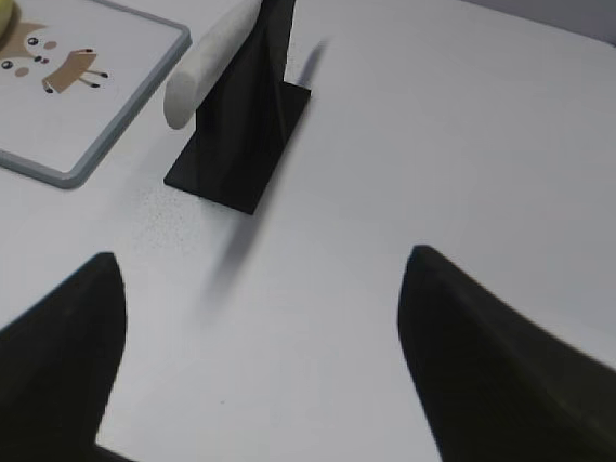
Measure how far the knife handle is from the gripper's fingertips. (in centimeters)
20.6 cm
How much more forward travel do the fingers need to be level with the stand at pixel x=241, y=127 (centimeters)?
28.3 cm
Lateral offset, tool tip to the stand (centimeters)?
1.4 cm to the left
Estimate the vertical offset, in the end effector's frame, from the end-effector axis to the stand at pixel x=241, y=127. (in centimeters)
5.4 cm down
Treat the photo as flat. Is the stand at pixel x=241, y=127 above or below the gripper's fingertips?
above
